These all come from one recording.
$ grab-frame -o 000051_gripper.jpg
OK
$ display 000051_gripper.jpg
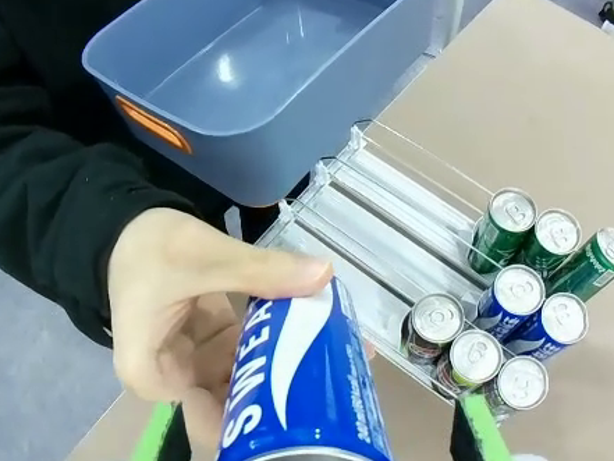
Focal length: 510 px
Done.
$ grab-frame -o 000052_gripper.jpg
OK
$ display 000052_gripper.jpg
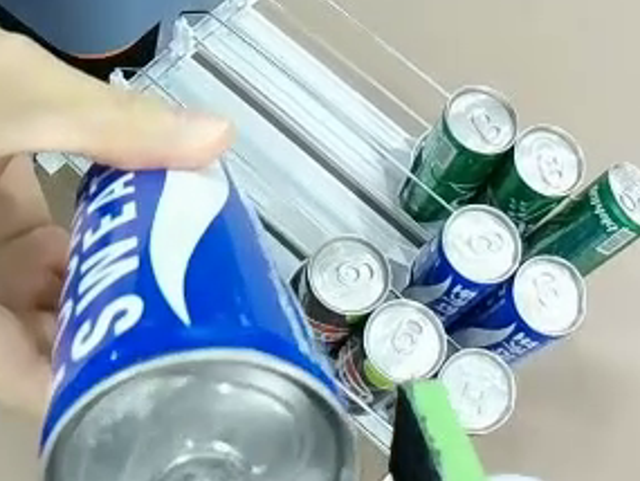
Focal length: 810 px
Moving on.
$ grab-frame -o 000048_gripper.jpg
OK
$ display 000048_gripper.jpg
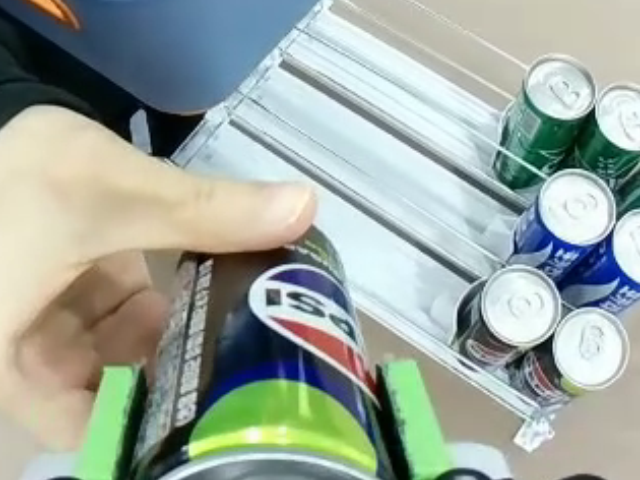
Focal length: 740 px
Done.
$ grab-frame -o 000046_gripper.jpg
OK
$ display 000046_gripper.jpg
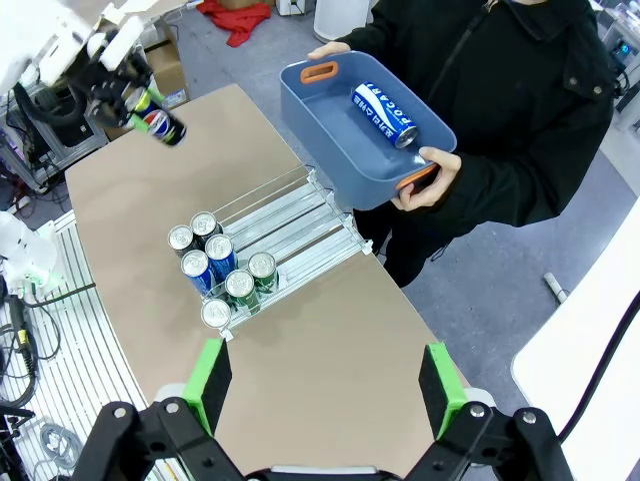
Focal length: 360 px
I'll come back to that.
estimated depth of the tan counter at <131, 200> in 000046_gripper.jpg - 33 inches
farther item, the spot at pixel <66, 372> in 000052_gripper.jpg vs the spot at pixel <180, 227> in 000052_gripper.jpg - The spot at pixel <180, 227> in 000052_gripper.jpg
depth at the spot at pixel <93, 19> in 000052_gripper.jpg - 14 inches
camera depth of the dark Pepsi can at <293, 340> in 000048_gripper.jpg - 5 inches
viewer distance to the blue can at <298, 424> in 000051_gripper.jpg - 5 inches
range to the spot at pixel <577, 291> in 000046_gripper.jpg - 32 inches
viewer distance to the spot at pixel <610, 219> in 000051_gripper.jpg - 25 inches
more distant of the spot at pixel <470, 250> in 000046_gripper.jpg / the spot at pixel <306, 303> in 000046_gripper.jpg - The spot at pixel <470, 250> in 000046_gripper.jpg
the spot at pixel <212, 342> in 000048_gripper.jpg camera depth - 5 inches
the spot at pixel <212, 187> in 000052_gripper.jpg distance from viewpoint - 8 inches
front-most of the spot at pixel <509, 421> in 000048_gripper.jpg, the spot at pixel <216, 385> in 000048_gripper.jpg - The spot at pixel <216, 385> in 000048_gripper.jpg
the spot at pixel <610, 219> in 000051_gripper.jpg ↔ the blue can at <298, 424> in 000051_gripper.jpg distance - 26 inches
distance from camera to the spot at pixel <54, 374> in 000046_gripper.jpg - 30 inches
